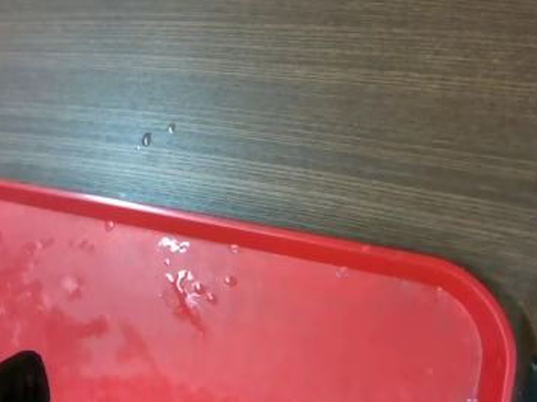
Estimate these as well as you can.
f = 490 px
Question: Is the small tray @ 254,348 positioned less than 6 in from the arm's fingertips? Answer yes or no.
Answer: No.

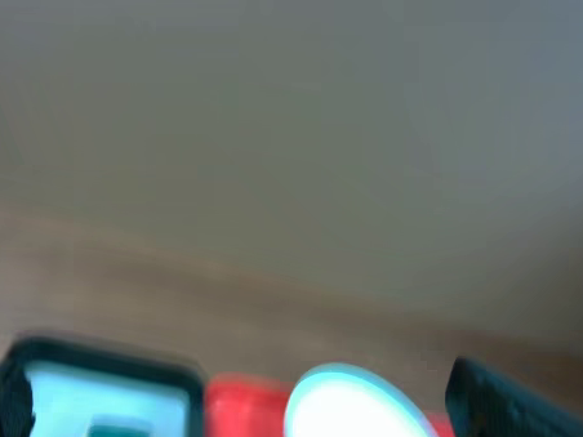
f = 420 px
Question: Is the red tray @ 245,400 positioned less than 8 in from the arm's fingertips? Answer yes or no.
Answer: No.

